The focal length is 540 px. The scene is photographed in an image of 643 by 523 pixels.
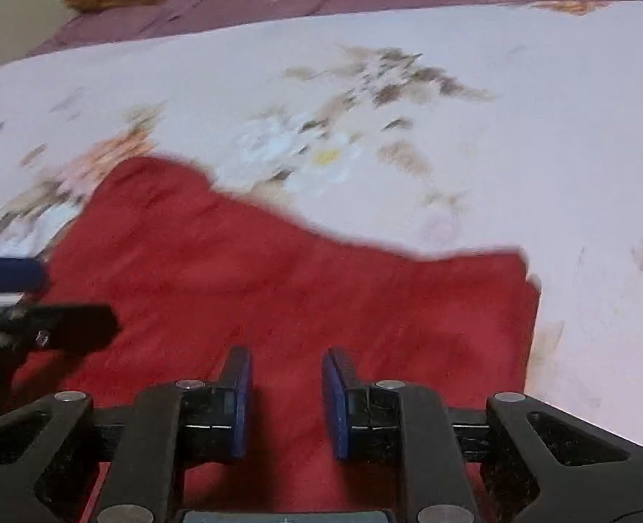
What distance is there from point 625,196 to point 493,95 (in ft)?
0.524

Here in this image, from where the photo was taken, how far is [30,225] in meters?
0.441

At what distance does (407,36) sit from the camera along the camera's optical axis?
55.1cm

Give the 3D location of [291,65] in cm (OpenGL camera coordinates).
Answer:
(-3.1, 20.5, -55.4)

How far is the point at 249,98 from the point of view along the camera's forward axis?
0.522 metres

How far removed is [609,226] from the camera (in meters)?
0.314

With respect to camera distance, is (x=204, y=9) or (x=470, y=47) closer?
(x=470, y=47)

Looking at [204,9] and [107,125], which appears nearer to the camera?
[107,125]

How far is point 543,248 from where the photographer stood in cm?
31.4

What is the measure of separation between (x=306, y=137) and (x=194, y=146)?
103mm

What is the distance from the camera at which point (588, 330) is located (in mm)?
268

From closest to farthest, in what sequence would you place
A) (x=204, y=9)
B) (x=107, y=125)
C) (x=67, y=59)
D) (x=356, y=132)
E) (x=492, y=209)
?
(x=492, y=209) → (x=356, y=132) → (x=107, y=125) → (x=67, y=59) → (x=204, y=9)

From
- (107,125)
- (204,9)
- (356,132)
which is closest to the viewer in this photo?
(356,132)

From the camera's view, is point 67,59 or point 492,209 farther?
point 67,59

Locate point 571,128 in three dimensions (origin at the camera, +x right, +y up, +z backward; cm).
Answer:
(19.5, 10.0, -38.9)

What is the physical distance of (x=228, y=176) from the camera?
0.431m

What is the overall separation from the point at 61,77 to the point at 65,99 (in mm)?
87

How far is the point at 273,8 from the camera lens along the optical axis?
1490 mm

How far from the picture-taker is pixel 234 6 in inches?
62.61

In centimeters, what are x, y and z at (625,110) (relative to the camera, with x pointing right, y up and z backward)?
(24.9, 11.8, -39.0)

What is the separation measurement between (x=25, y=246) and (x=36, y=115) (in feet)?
0.894

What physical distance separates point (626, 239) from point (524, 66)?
0.758 ft

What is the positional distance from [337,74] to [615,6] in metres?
0.347
